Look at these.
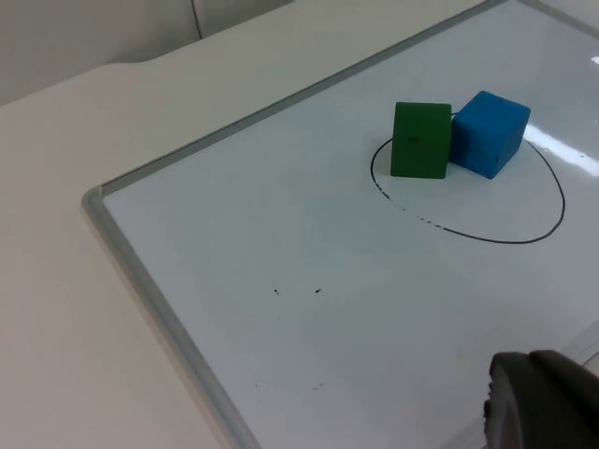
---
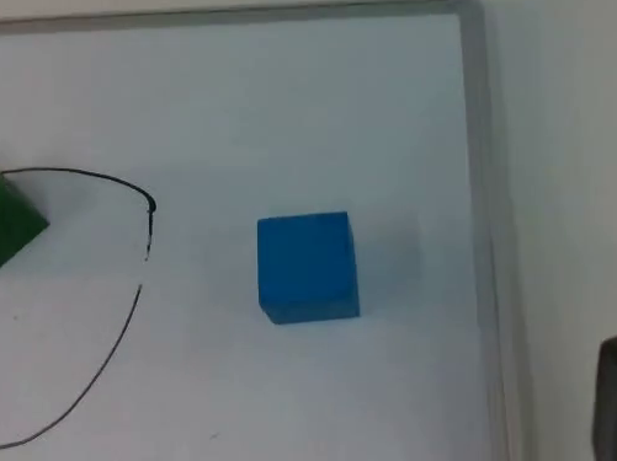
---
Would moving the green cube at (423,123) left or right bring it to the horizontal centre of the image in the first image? left
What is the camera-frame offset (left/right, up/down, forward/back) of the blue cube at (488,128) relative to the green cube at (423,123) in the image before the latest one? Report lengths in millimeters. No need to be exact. 54 mm right, 6 mm down, 7 mm back
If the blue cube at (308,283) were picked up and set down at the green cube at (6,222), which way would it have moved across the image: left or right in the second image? left
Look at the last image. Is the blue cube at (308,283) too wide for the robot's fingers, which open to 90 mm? no
